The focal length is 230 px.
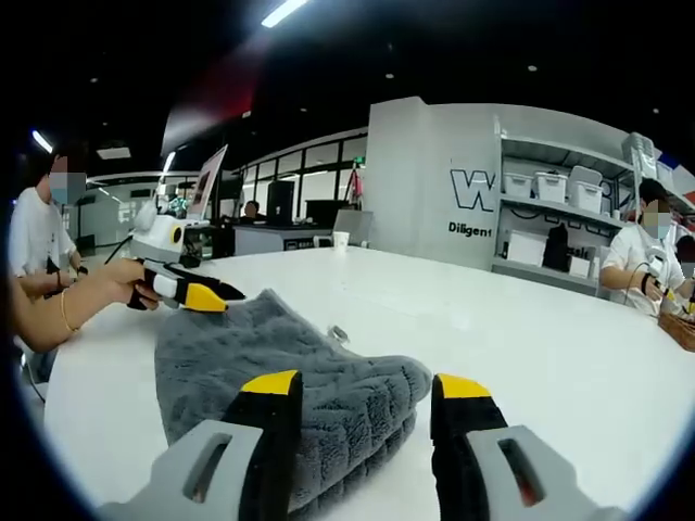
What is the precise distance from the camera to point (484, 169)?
2171mm

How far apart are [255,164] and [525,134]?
19.153 ft

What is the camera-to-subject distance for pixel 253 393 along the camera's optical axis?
0.08m

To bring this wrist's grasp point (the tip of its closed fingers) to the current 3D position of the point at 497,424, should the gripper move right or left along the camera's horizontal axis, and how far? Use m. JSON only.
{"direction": "right", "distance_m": 0.037}

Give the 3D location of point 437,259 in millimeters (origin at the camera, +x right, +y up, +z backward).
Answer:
(948, 126, -2672)

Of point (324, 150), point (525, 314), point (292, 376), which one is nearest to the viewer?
point (292, 376)

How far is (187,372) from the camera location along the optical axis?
0.428 feet

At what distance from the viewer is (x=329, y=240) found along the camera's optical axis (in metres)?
2.59

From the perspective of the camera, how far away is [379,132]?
2.59m

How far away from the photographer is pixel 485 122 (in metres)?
2.02

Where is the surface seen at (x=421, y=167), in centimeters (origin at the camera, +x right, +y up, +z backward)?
(74.9, 122.4, -246.8)

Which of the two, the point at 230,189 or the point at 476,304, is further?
the point at 230,189

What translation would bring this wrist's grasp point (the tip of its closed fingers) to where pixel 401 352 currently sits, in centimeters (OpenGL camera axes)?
(4.1, -4.6, -14.0)

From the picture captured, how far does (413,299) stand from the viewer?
464 millimetres

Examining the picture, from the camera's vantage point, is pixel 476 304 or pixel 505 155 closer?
pixel 476 304

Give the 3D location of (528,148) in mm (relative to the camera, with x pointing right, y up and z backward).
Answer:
(1601, 1157, -1493)

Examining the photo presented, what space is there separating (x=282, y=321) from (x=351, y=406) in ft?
0.47

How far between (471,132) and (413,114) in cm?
75.8

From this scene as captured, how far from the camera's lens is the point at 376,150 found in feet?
8.71

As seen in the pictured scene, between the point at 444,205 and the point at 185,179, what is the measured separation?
6.01 metres

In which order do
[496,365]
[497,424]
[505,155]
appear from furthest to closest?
[505,155], [496,365], [497,424]

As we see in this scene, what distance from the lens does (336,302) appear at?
1.366ft

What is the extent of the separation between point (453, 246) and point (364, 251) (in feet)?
5.92

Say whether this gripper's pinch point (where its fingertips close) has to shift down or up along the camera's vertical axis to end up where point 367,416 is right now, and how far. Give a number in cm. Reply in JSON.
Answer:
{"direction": "down", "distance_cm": 2.5}

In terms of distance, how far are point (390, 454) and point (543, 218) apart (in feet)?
9.00

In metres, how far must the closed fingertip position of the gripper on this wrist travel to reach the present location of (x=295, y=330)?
0.12

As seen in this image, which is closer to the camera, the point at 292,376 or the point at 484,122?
the point at 292,376
